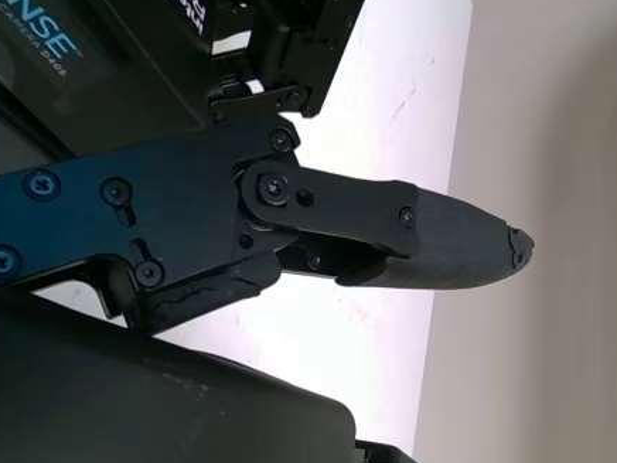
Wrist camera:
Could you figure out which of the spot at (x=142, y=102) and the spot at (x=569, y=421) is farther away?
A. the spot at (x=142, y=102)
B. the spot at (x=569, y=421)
B. the spot at (x=569, y=421)

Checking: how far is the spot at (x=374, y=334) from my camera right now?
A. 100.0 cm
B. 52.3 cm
B. 52.3 cm

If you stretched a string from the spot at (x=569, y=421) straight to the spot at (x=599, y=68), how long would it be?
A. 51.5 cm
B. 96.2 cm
A. 51.5 cm

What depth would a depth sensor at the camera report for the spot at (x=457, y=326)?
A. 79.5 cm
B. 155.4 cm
A. 79.5 cm

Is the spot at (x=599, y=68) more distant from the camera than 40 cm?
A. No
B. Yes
B. Yes

